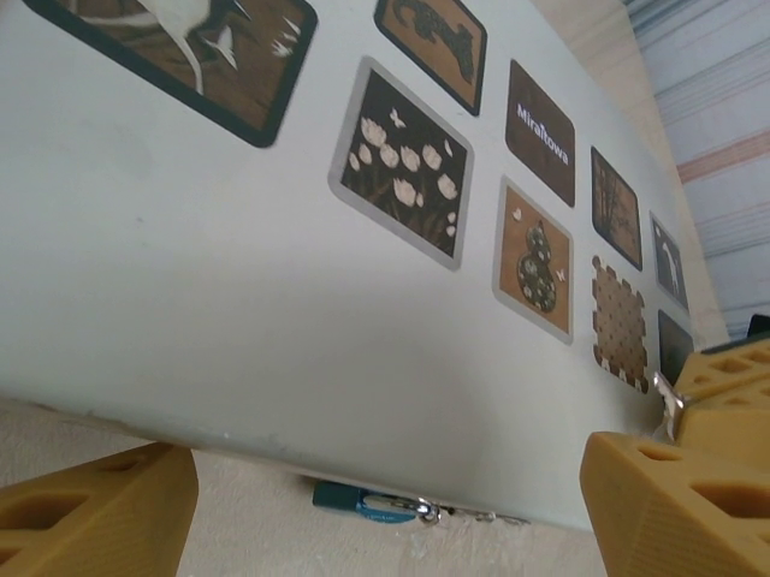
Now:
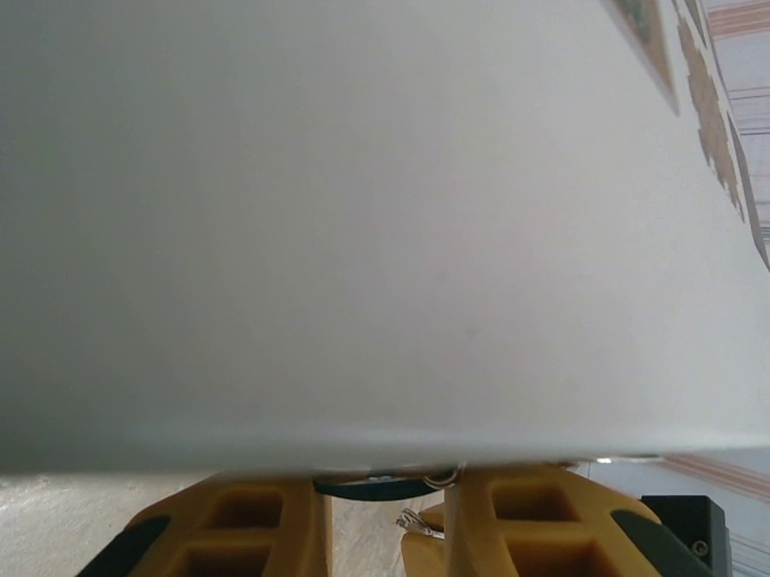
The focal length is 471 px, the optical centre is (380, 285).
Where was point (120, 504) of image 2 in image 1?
out of view
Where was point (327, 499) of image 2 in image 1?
on the gripper
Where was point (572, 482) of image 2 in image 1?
on the gripper
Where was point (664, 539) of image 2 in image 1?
on the gripper
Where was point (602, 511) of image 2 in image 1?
on the gripper
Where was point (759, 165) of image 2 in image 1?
out of view
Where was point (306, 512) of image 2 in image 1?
on the gripper
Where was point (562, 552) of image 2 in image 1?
on the gripper
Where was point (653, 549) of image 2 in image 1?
on the gripper
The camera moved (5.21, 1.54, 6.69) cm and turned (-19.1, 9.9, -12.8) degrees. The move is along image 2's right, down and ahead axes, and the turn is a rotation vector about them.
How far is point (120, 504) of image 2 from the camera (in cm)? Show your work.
Match in image 1: out of view, so can't triangulate
Depth ≈ 15.4 cm
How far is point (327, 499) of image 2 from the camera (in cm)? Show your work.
Match in image 1: it moves with the camera, so can't triangulate
Depth ≈ 7.0 cm
